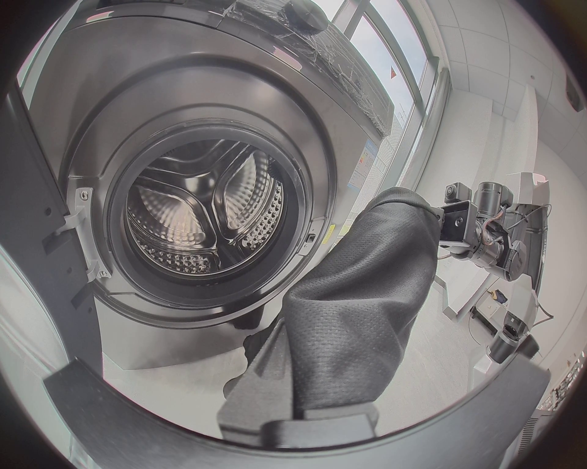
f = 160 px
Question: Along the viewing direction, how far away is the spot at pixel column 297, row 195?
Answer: 264 mm.

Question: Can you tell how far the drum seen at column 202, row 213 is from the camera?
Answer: 463 mm.

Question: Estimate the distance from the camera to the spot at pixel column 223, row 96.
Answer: 130 mm.

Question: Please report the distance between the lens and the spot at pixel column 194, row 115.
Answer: 125 mm.

